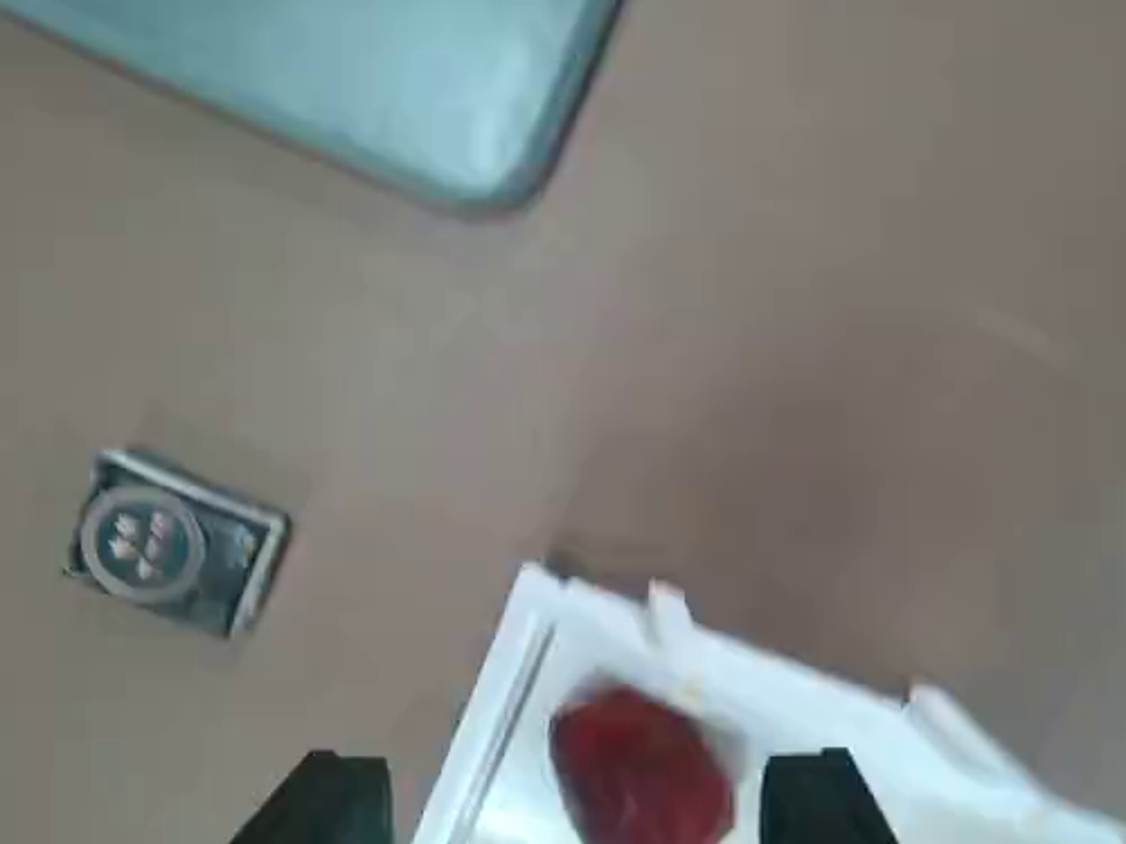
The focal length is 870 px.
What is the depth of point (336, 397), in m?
0.37
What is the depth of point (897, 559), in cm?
40.0
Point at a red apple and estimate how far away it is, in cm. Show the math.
Pixel: (645, 784)
Endpoints: (573, 824), (708, 742)
Span in pixels = √((708 - 573)² + (824 - 742)²) = 158 px
Actual span ≈ 6.3 cm
Distance = focal length × actual span / span in pixels = 870 × 6.3 / 158 = 34.7 cm
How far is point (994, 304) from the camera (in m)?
0.38
